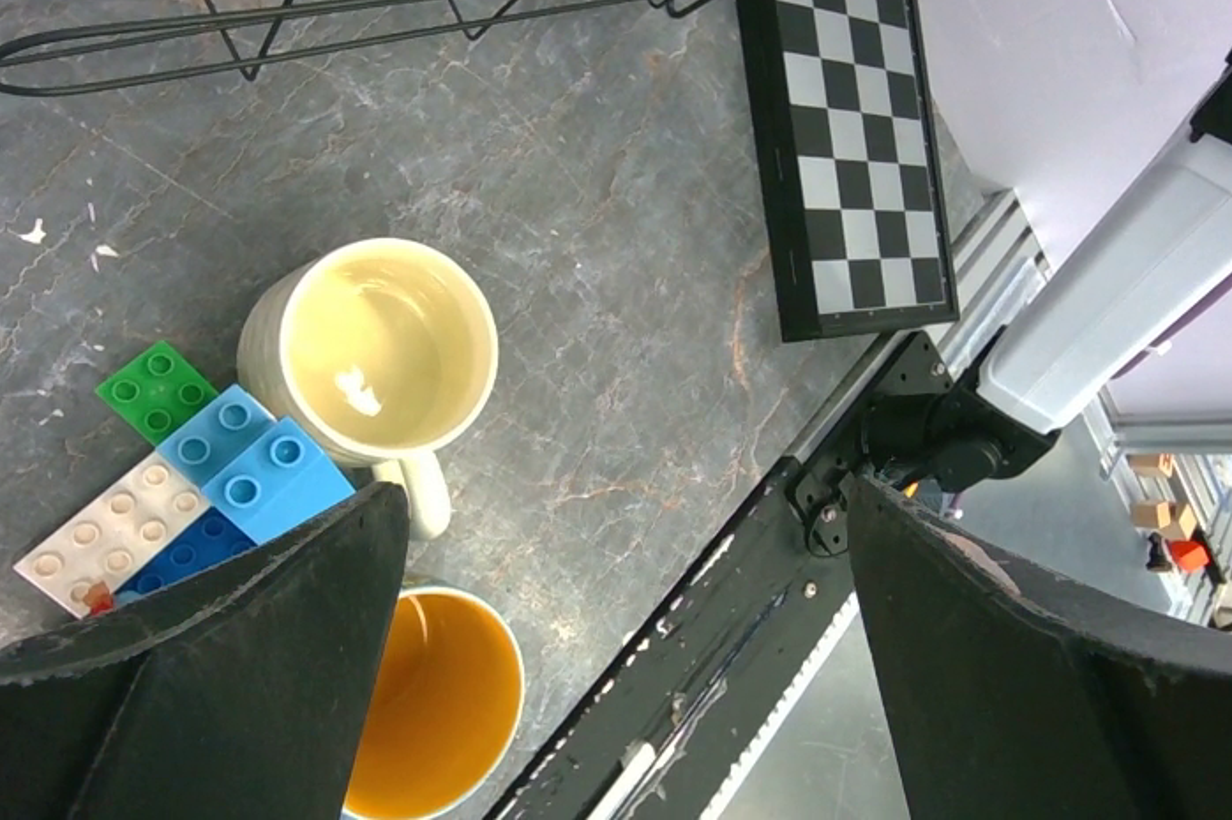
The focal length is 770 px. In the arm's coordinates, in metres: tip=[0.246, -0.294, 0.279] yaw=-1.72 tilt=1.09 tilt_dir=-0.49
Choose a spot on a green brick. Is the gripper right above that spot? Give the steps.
Green brick: at (156, 392)
Going straight down, the gripper lands at: (340, 488)
Gap right in the picture ~ -0.081 m
Gap up in the picture ~ 0.039 m
Picture right, in the arm's axes = (cos(yaw), sin(yaw)) = (cos(-1.72), sin(-1.72)) = (-0.149, -0.989)
Picture up, in the arm's axes = (-sin(yaw), cos(yaw)) = (0.989, -0.149)
Move = gap right * picture right + gap up * picture up = -0.081 * (-0.149, -0.989) + 0.039 * (0.989, -0.149) = (0.051, 0.074) m
Target = tip + move = (0.246, -0.294) + (0.051, 0.074) = (0.297, -0.220) m
Length of the move = sqrt(0.051**2 + 0.074**2) = 0.090 m
Lined up (within 0.02 m)? 0.090 >= 0.02, so no
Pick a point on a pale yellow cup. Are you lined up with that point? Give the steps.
Pale yellow cup: at (369, 334)
Going straight down, the gripper lands at: (340, 488)
Gap right in the picture ~ 0.010 m
Gap up in the picture ~ 0.077 m
Picture right, in the arm's axes = (cos(yaw), sin(yaw)) = (cos(-1.72), sin(-1.72)) = (-0.149, -0.989)
Picture up, in the arm's axes = (-sin(yaw), cos(yaw)) = (0.989, -0.149)
Move = gap right * picture right + gap up * picture up = 0.010 * (-0.149, -0.989) + 0.077 * (0.989, -0.149) = (0.075, -0.021) m
Target = tip + move = (0.246, -0.294) + (0.075, -0.021) = (0.321, -0.315) m
Length of the move = sqrt(0.075**2 + (-0.021)**2) = 0.078 m
Lined up (within 0.02 m)? 0.078 >= 0.02, so no
